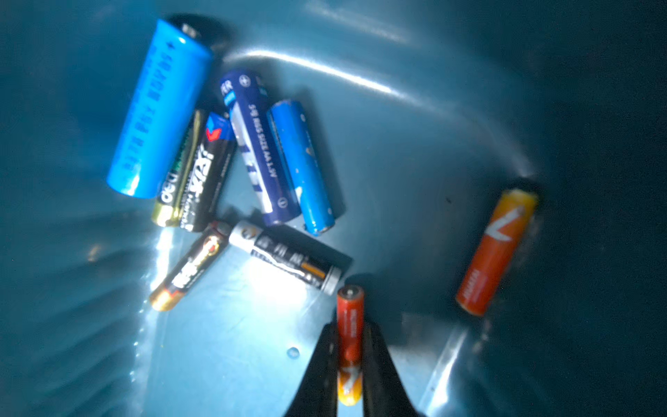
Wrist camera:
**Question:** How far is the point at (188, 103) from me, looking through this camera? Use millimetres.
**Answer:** 69 millimetres

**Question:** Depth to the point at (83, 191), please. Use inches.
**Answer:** 2.6 inches

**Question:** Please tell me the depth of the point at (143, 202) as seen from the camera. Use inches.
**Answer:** 3.4 inches

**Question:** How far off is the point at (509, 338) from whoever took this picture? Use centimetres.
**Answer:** 8.6 centimetres

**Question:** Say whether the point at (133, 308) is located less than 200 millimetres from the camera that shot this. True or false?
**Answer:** true

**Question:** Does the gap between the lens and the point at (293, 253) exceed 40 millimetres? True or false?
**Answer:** true

